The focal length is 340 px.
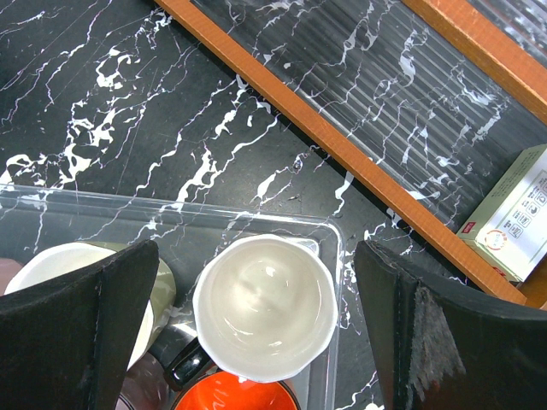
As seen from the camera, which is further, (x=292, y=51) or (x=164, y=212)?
(x=292, y=51)

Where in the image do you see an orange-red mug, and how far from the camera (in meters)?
(249, 395), 0.258 meters

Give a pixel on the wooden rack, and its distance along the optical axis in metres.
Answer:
[342, 145], 0.298 metres

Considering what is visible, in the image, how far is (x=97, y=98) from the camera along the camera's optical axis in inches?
12.36

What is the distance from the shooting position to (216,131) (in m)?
0.318

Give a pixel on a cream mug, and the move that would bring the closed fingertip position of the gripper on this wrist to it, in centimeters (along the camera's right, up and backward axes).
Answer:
[64, 257], offset (-11.1, -1.1, -4.0)

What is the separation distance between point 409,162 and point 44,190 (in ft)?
1.119

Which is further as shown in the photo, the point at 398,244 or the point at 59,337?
the point at 398,244

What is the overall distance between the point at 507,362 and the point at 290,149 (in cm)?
27.6

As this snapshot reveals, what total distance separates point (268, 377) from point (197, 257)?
143mm

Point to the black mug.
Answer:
(263, 308)

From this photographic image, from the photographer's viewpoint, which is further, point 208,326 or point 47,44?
point 47,44

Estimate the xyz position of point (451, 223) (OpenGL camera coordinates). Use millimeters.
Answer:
(171, -15, -321)

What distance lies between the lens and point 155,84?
1.046 feet

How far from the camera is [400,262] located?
112mm

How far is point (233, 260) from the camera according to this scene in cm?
20.3

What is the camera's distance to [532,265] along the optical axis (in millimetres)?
281

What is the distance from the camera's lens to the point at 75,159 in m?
0.307

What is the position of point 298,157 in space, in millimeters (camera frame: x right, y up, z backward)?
(23, 48, -320)

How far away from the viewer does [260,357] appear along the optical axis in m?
0.199

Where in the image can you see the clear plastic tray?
(172,209)

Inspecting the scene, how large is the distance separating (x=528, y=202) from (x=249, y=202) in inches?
9.49
